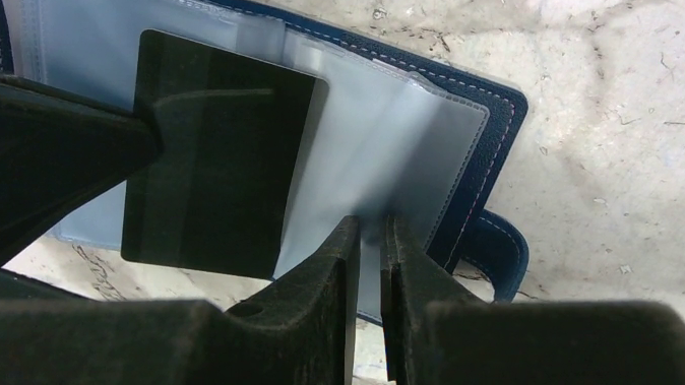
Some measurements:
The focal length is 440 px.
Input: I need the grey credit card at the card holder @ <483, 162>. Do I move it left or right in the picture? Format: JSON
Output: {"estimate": "right"}
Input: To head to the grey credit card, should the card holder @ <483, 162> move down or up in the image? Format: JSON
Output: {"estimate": "up"}
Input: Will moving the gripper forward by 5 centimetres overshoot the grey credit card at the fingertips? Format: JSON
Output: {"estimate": true}
